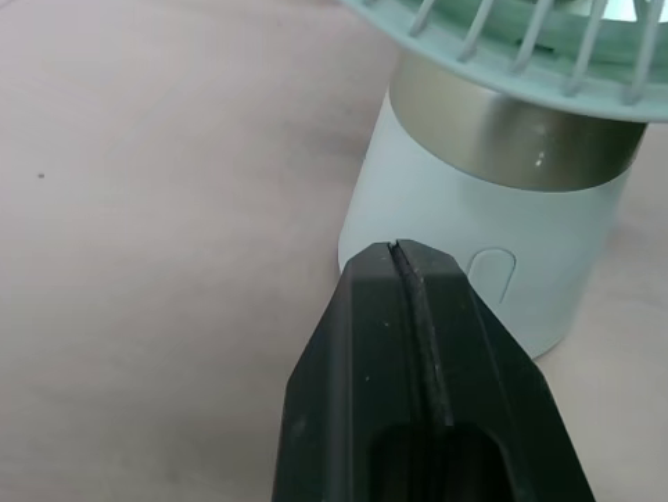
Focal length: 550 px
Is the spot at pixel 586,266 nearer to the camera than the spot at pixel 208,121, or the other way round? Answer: the spot at pixel 586,266
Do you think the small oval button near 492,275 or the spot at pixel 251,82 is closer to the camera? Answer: the small oval button near 492,275
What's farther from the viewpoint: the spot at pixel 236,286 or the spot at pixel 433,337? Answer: the spot at pixel 236,286
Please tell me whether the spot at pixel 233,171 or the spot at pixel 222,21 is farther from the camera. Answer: the spot at pixel 222,21
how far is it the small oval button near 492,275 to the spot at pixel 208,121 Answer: 14.9 centimetres
